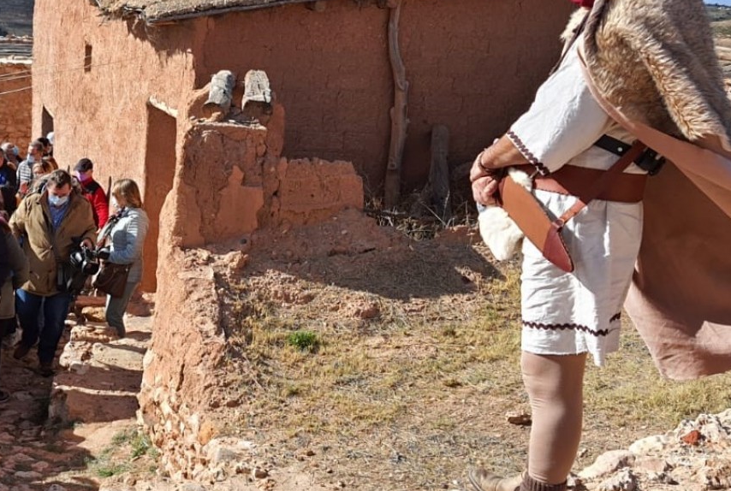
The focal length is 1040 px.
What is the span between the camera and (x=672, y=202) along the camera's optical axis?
365 centimetres

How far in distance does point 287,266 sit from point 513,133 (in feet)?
14.2

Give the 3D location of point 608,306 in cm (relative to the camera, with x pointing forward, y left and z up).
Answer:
(339, -78, -20)

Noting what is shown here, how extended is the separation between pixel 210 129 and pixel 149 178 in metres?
2.90

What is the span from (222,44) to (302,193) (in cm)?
210

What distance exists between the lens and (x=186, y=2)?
29.3ft

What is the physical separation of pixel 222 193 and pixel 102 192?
285 centimetres

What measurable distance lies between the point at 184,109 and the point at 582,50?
17.6 ft

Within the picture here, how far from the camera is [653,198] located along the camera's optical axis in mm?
3674

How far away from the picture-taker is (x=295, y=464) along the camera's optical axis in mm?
5231

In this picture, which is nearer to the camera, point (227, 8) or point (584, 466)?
point (584, 466)

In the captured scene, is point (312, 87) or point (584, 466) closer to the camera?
point (584, 466)

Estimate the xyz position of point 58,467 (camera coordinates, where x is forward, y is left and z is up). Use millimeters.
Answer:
(6755, 1995, -1444)

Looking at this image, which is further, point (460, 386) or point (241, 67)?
point (241, 67)

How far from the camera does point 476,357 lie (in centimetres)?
676

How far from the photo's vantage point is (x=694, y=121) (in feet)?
10.3

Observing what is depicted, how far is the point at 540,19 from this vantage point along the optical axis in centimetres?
1056

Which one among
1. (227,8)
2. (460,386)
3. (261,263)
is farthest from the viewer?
(227,8)

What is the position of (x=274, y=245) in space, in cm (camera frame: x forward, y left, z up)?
(774, 68, 0)

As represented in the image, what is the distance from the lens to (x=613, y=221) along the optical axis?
3.41 meters

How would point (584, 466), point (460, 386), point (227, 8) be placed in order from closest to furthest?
point (584, 466) < point (460, 386) < point (227, 8)

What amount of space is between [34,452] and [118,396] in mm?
849

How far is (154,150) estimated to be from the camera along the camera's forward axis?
10303 mm
